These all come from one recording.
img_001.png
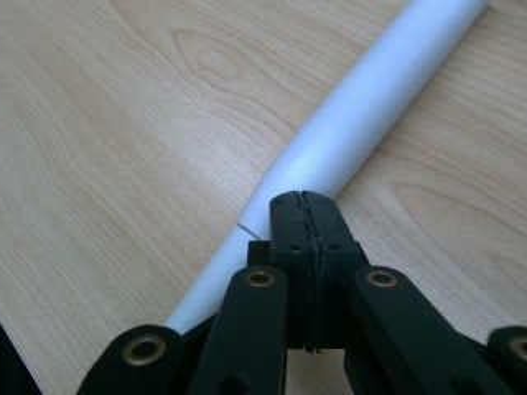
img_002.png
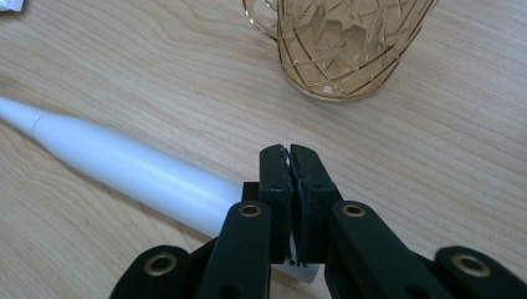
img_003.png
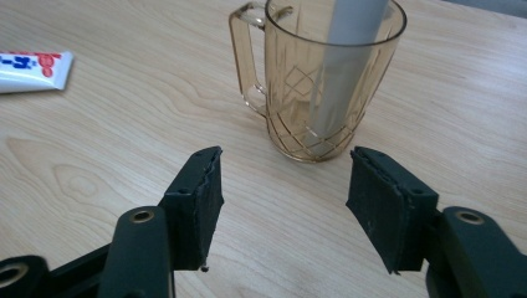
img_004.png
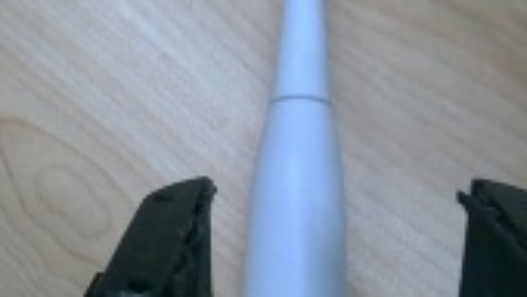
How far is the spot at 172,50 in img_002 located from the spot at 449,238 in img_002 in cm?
about 18.8 cm
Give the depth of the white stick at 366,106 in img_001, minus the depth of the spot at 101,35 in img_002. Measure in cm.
-6.2 cm
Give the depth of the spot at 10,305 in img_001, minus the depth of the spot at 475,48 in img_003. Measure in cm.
-18.0 cm
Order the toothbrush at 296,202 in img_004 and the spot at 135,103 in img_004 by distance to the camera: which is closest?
the toothbrush at 296,202 in img_004
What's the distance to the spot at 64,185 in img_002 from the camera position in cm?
about 13.8 cm
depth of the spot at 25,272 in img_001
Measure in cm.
about 13.5 cm
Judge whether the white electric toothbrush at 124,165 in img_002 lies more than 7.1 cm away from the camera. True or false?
true
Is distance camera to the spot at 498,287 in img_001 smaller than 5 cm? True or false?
false
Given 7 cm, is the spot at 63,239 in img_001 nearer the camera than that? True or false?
false
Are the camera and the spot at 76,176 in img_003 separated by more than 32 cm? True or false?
false
